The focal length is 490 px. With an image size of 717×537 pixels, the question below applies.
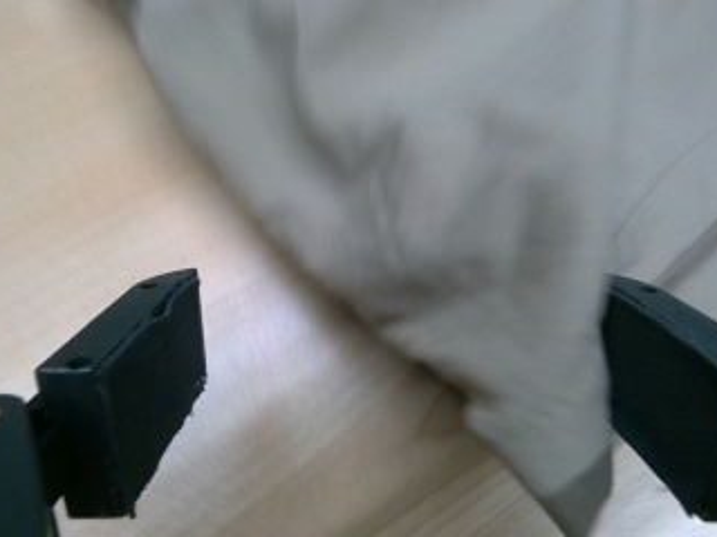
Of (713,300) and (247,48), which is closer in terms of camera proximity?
(713,300)

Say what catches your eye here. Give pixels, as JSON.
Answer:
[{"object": "shorts", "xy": [451, 168]}]

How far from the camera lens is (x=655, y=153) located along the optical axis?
0.161 m

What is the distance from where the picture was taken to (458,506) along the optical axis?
11.1 cm

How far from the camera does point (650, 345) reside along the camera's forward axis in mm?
80

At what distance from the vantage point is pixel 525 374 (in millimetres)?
92

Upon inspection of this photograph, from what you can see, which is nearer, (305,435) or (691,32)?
(305,435)

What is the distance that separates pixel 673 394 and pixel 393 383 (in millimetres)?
58

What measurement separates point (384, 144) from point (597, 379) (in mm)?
75

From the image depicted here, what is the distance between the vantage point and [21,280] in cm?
13.5

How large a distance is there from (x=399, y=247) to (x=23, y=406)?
7.5 cm

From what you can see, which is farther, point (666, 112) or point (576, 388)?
point (666, 112)

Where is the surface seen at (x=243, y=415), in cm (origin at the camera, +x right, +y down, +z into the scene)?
(-2.9, 3.6, 11.9)

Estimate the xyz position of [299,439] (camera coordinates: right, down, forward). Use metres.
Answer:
(-0.014, 0.041, 0.116)

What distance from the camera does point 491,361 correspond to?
9.4 centimetres

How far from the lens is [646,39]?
0.602 feet

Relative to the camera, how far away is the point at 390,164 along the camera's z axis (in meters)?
0.124

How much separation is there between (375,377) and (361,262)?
0.030 meters
